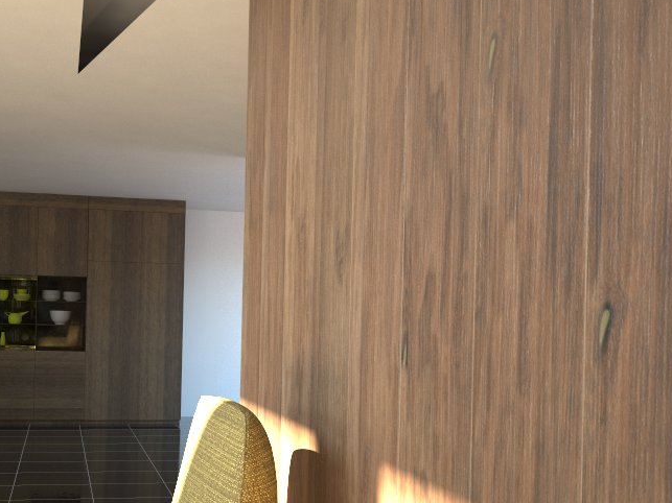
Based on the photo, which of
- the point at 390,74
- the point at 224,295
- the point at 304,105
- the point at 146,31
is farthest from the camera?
the point at 224,295

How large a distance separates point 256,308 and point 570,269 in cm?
180

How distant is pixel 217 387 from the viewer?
11.9 meters

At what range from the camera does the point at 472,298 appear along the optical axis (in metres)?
1.39

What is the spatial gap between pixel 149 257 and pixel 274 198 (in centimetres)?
850

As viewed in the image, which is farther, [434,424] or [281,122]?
[281,122]

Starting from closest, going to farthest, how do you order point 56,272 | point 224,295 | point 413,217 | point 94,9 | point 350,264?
1. point 413,217
2. point 350,264
3. point 94,9
4. point 56,272
5. point 224,295

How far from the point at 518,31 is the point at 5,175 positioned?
28.9 feet

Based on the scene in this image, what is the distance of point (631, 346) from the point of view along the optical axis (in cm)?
101

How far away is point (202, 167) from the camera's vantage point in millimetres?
8648

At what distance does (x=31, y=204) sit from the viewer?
416 inches

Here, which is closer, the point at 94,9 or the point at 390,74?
the point at 390,74

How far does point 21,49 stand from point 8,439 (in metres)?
5.41

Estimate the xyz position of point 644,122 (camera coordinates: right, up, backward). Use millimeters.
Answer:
(322, 134, -1014)

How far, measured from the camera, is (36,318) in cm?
1088

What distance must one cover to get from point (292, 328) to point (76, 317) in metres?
9.53

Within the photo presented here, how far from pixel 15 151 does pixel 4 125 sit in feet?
3.71

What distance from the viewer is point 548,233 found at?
3.90 feet

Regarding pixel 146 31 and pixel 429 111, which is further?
pixel 146 31

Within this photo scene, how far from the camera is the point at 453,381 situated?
144 centimetres

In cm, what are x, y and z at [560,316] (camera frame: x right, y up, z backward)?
(27, -8, -115)

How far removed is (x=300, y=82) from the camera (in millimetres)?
2437

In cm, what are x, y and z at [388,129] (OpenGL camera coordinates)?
(10, 23, -178)
